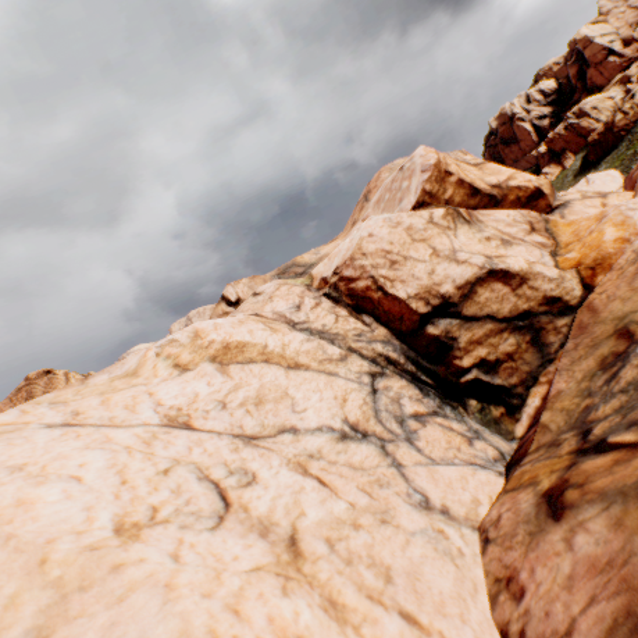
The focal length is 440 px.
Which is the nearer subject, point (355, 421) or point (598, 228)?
point (355, 421)

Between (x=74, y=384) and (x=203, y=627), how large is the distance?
27.9 feet

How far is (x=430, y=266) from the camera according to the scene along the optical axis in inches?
614

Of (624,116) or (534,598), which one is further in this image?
(624,116)

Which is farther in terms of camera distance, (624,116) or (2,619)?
(624,116)

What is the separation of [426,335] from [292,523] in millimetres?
8861

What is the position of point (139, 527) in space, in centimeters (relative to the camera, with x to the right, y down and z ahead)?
(-281, 324, 695)

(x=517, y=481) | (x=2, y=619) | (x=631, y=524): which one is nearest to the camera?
(x=2, y=619)

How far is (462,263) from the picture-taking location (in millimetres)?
15231

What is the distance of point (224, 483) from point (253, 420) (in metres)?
2.70

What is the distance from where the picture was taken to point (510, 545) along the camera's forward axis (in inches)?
306

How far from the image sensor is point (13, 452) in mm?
8050

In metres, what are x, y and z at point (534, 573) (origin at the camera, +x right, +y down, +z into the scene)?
(3.16, 3.74, 6.94)

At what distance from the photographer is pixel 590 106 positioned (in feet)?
215

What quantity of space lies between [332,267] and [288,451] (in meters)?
8.97

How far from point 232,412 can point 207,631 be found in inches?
253

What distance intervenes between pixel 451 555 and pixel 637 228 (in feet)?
38.0

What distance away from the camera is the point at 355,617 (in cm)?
635

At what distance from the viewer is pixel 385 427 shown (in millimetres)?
12669

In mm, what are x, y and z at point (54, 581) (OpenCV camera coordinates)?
(-3359, 3321, 5626)

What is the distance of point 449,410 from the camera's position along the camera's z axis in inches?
579

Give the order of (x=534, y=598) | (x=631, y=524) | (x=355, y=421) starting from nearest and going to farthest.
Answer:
(x=631, y=524) → (x=534, y=598) → (x=355, y=421)

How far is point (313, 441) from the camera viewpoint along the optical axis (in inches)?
442
